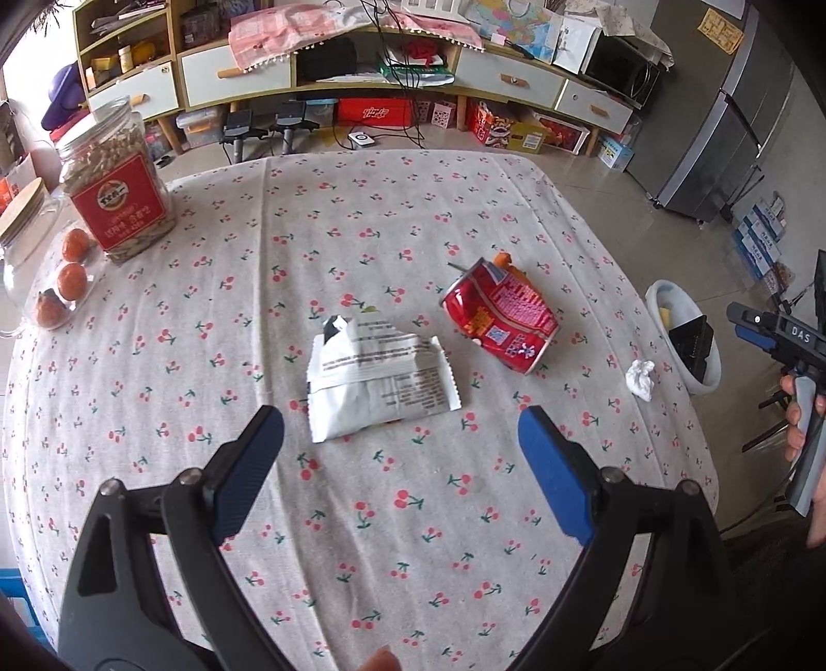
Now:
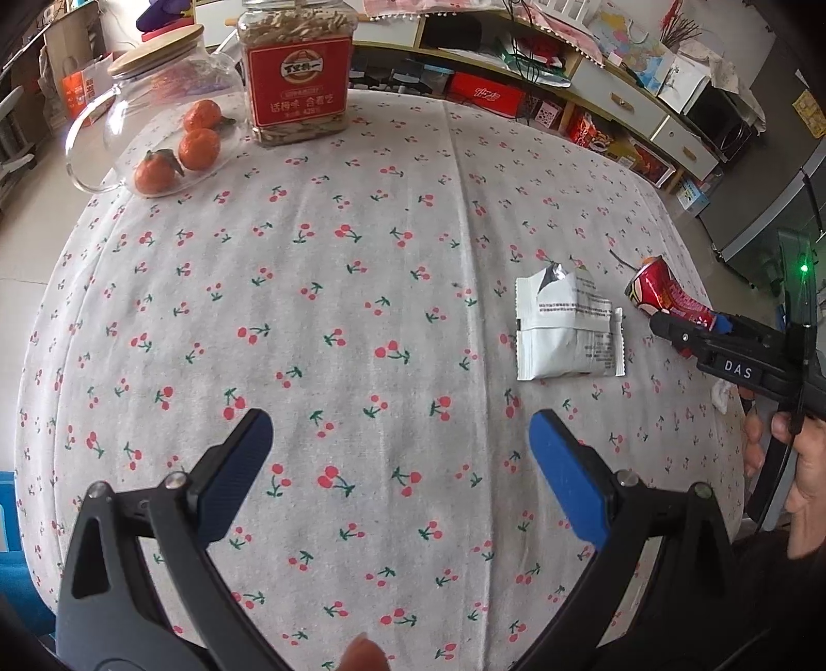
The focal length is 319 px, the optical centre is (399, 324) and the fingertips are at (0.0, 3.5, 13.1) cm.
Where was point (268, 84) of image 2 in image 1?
[95, 218]
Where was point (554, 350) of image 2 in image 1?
[340, 408]
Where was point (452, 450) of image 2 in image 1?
[254, 512]
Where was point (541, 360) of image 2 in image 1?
[329, 421]
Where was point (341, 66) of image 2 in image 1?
[143, 181]
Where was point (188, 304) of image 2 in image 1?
[81, 418]
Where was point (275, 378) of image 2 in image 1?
[133, 466]
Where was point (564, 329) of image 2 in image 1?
[348, 385]
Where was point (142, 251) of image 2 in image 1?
[51, 379]
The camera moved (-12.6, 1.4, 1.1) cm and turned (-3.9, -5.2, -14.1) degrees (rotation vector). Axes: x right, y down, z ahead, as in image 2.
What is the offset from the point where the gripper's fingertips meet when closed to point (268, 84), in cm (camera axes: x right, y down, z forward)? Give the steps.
Match in image 1: (95, 218)
Lens distortion: too large to triangulate
Depth ≈ 17.8 cm
Right of the camera ≈ -10.1 cm
Down from the camera ≈ -18.5 cm
From the fingertips = (right, down, depth) − fingertips = (-10.1, -18.5, 17.8) − (0.0, 3.5, 13.1) = (-10.1, -22.0, 4.7) cm
Is that point where the fingertips would close? no
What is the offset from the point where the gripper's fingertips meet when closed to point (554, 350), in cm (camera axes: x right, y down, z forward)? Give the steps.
Match in image 1: (340, 408)
Lens distortion: too large to triangulate
Depth ≈ 18.2 cm
Right of the camera ≈ 9.7 cm
Down from the camera ≈ 1.6 cm
From the fingertips = (right, down, depth) − fingertips = (9.7, 1.6, 18.2) − (0.0, 3.5, 13.1) = (9.7, -1.9, 5.1) cm
Is that point where the fingertips would close? no
